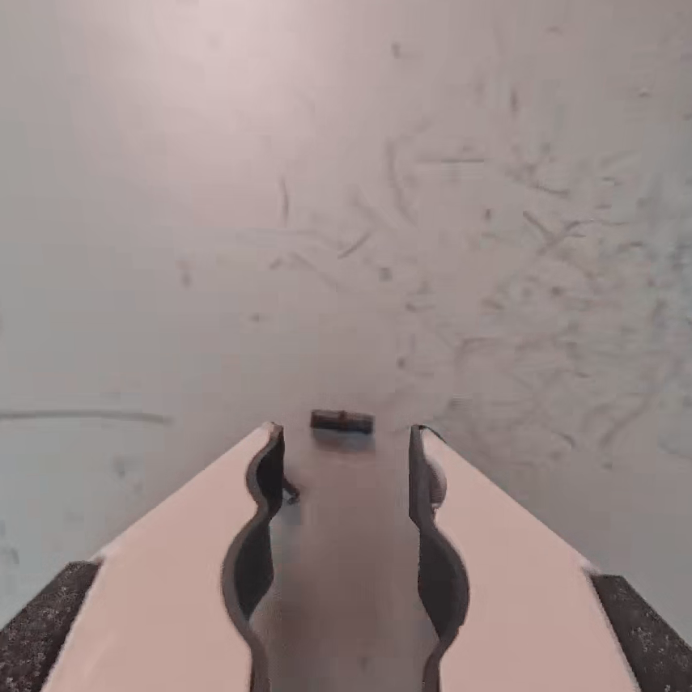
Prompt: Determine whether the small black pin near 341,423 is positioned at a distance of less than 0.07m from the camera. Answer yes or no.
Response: no

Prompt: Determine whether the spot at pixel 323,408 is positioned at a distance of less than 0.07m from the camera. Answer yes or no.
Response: no

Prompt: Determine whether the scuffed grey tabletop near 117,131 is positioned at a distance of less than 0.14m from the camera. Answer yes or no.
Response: no

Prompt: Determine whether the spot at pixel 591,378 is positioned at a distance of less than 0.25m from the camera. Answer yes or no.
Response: yes

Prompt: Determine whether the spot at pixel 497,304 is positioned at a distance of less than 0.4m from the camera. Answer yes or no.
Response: yes

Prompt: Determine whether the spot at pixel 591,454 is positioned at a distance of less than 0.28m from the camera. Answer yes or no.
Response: yes

